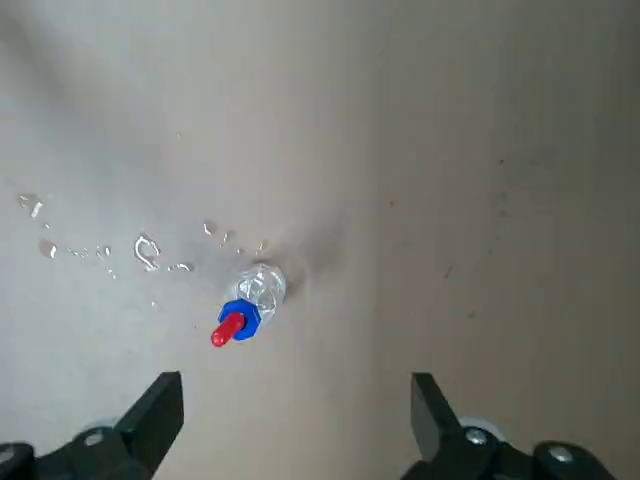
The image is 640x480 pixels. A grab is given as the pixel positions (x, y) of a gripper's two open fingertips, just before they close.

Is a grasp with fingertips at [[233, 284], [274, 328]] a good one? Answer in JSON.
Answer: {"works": false, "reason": "misses"}

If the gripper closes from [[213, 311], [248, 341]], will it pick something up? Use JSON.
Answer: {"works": true}

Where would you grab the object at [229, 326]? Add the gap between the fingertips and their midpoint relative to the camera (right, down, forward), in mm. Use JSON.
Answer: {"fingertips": [[216, 299], [256, 342]], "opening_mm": 51, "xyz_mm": [-72, 68, 331]}

